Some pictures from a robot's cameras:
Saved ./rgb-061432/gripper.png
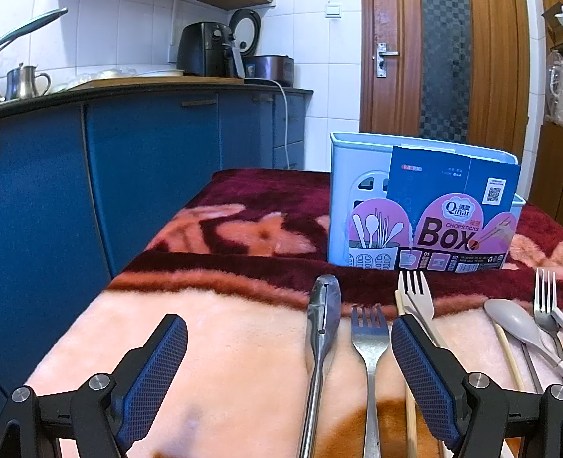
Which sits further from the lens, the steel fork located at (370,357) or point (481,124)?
point (481,124)
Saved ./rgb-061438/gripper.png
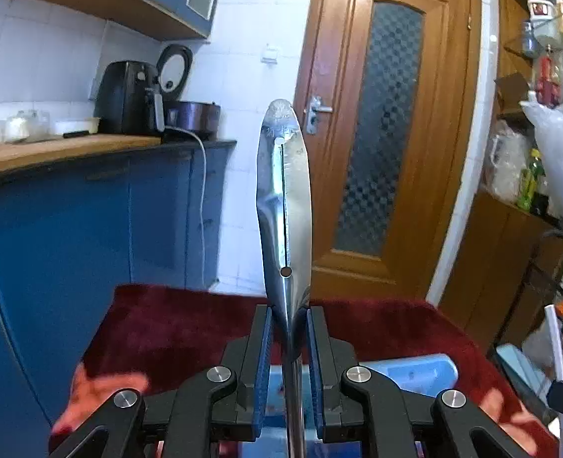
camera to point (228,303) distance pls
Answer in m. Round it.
0.48 meters
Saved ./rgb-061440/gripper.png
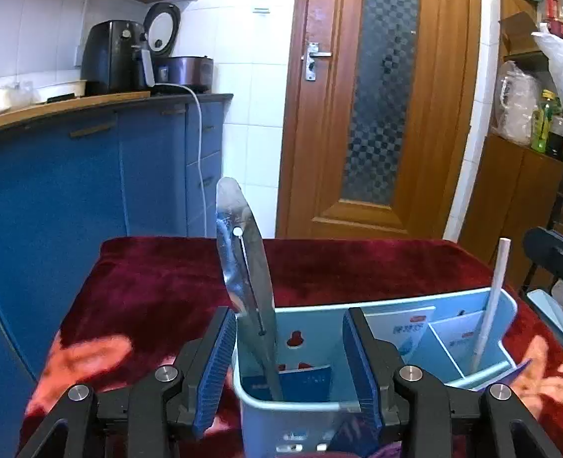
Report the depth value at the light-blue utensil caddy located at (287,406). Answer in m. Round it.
0.11 meters
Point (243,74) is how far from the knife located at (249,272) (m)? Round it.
1.37 meters
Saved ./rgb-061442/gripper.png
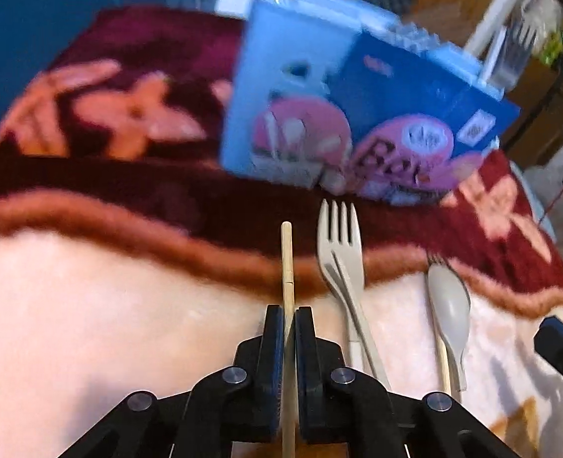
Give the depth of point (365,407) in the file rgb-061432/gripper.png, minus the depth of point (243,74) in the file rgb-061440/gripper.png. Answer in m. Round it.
-1.16 meters
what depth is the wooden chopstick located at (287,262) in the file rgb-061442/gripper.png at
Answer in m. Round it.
0.14 meters
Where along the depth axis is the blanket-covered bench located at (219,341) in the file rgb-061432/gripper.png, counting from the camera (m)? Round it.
0.18 meters
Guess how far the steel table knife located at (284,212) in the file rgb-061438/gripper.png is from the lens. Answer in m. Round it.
0.12 meters
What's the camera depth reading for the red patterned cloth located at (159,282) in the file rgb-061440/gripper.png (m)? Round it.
0.33 meters
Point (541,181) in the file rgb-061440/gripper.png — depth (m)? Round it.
0.69 meters
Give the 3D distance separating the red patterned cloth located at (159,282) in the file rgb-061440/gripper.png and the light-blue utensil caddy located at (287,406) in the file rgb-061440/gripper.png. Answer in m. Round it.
0.27 meters
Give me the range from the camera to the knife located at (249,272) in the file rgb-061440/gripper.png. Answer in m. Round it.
0.14 meters
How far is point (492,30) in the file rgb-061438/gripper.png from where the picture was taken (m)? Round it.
1.02 meters
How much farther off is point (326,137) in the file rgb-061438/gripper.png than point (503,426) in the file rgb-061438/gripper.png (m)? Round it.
1.10 meters
